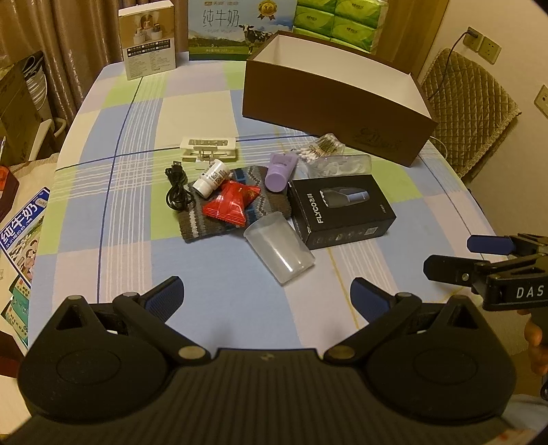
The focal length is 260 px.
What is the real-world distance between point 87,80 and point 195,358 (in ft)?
5.85

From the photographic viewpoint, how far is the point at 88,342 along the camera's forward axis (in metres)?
0.05

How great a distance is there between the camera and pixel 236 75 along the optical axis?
21.72 inches

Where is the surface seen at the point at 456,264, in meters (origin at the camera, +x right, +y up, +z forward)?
(0.130, -0.032, 0.139)

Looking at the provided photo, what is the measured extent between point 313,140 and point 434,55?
91.5 centimetres

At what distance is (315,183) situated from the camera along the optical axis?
0.32 metres

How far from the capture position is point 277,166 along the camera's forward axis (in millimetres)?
332

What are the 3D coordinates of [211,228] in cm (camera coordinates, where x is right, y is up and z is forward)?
(-6.6, -1.2, 29.6)

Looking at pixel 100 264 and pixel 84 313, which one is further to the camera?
pixel 100 264

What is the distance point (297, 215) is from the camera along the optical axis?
0.31 metres

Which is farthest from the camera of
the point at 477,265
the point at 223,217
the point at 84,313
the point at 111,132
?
the point at 111,132

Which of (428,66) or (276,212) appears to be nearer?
(276,212)

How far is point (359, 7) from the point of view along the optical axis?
48.7cm

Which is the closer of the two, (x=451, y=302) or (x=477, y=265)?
(x=451, y=302)

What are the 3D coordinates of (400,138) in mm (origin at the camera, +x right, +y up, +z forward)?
(236, 141, 394)

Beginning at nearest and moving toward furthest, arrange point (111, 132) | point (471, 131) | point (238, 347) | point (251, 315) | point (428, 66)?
point (238, 347), point (251, 315), point (111, 132), point (471, 131), point (428, 66)

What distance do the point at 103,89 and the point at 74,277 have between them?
0.49 metres

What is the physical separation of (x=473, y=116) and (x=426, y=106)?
543 millimetres

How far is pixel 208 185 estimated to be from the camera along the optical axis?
30.7cm

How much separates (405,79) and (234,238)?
554 mm

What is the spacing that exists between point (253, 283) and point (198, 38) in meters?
0.62

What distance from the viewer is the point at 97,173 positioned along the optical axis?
34.4cm

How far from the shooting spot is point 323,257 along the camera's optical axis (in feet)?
1.02
